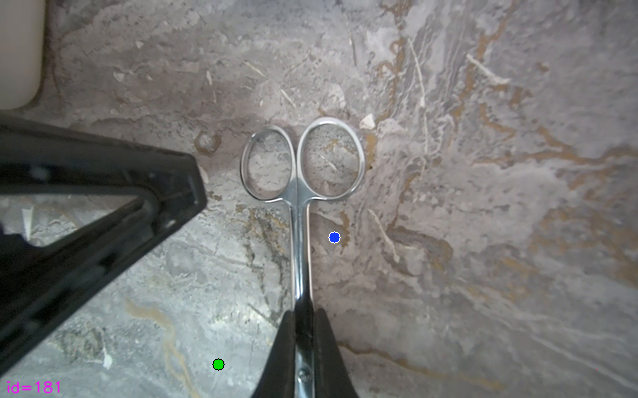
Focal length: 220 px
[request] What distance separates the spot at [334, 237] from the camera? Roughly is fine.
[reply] 96 millimetres.
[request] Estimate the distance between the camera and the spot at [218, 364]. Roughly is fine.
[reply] 110 millimetres.
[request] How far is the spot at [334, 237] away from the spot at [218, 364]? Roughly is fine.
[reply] 84 millimetres.
